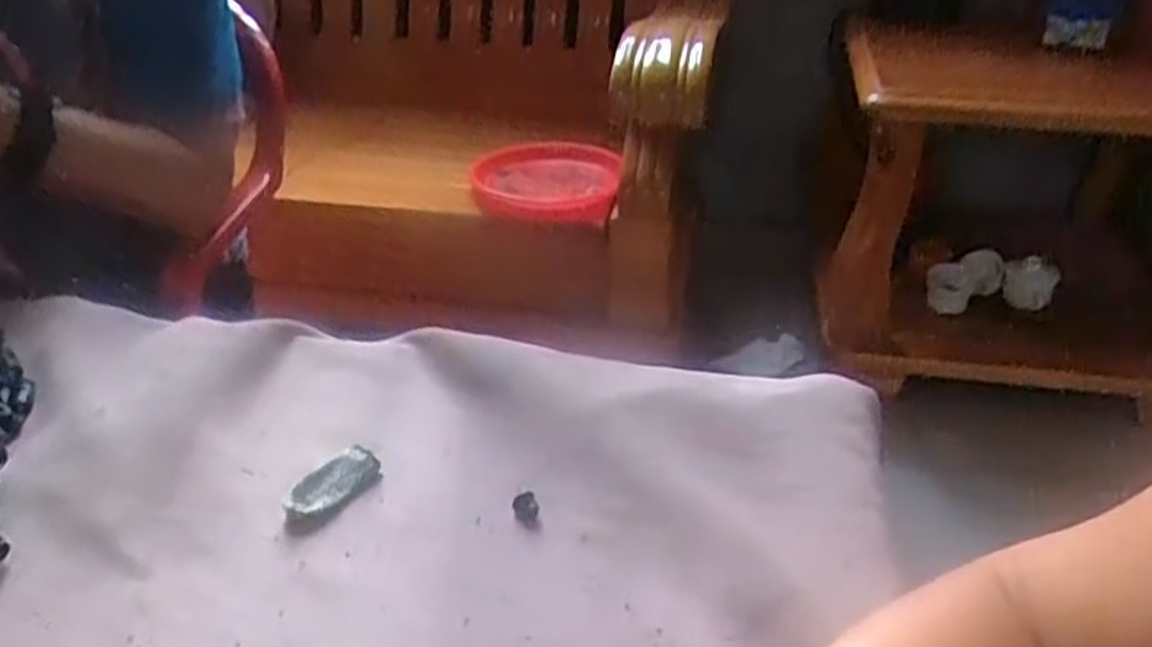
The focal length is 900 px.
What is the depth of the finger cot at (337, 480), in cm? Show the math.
Opposite edges: (288, 513), (376, 456)
Real size ≈ 5.7 cm
Apparent size = √((376 − 288)² + (513 − 456)²) = 105 px
Distance = focal length × real size ÷ apparent size = 900 × 5.7 ÷ 105 = 48.9 cm
